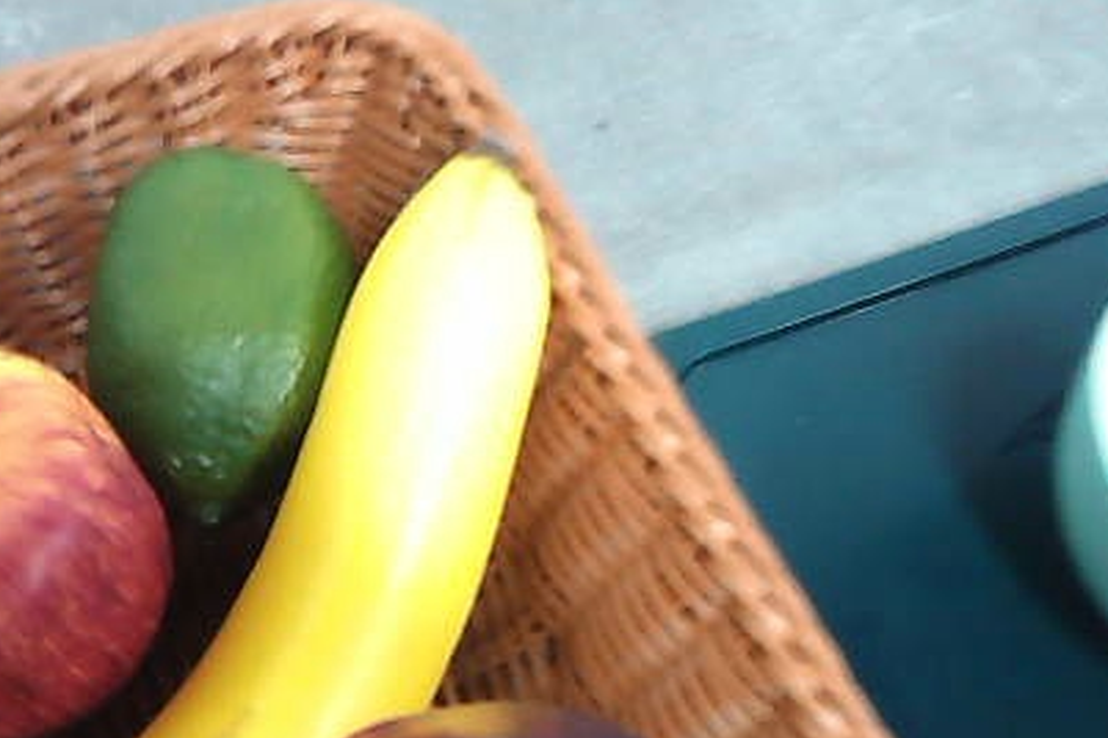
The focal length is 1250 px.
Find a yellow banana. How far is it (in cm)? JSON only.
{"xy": [341, 628], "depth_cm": 23.0}
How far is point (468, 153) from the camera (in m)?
0.266
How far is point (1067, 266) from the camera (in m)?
0.353
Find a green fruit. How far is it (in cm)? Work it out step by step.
Pixel: (225, 275)
Opposite edges: (91, 295), (322, 369)
Span in pixels = √((322 - 91)² + (369 - 295)²) = 243 px
True span ≈ 4.8 cm
Depth = focal length × true span / span in pixels = 1250 × 4.8 / 243 = 24.7 cm
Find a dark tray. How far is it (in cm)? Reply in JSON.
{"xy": [882, 399], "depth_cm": 32.7}
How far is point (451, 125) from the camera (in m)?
0.275
